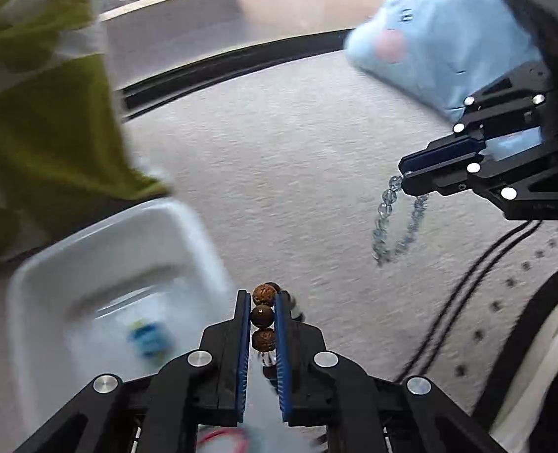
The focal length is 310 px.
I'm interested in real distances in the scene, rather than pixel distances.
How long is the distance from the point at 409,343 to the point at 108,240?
1.036ft

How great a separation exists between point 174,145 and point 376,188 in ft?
0.972

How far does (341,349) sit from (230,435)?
12.9 centimetres

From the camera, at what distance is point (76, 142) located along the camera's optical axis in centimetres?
28.5

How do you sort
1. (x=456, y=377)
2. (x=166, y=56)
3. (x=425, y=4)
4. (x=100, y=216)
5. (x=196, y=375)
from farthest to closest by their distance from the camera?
1. (x=166, y=56)
2. (x=425, y=4)
3. (x=100, y=216)
4. (x=456, y=377)
5. (x=196, y=375)

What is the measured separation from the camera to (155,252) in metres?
0.299

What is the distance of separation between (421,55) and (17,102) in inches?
23.84

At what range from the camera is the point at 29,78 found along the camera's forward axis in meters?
0.228

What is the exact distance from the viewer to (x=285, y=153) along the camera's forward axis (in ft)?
1.368

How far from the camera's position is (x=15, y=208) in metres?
0.272

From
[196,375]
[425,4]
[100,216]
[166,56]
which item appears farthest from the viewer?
[166,56]

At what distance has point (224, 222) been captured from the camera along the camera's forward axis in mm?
349

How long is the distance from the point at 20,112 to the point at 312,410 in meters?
0.389

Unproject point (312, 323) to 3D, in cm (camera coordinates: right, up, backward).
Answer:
(3.3, -9.3, -28.2)

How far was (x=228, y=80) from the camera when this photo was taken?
0.542 meters

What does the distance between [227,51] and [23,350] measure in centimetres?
62.8

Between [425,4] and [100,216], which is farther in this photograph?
[425,4]

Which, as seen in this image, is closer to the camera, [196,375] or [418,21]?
[196,375]

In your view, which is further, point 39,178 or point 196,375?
point 39,178

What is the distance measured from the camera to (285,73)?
559 millimetres

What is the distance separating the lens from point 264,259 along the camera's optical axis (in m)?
0.322

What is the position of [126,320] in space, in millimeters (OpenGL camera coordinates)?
(-156, -98, -277)

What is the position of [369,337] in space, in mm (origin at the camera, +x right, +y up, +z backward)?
(89, -107, -273)
